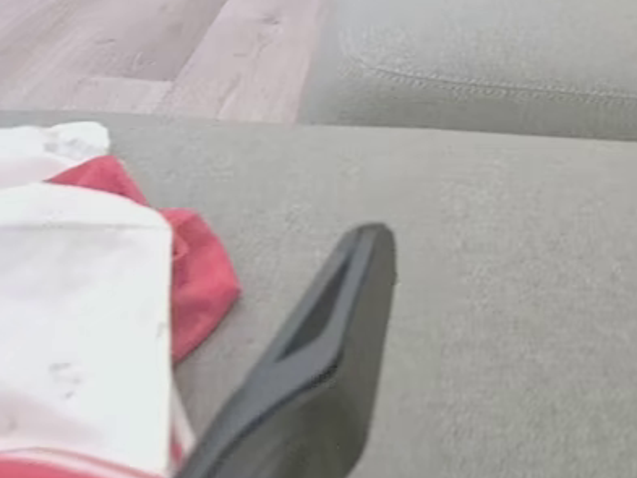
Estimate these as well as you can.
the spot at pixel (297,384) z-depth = 81 mm.
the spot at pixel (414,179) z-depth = 412 mm.
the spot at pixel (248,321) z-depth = 320 mm.
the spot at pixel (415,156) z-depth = 438 mm.
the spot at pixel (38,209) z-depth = 296 mm.
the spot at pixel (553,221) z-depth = 375 mm.
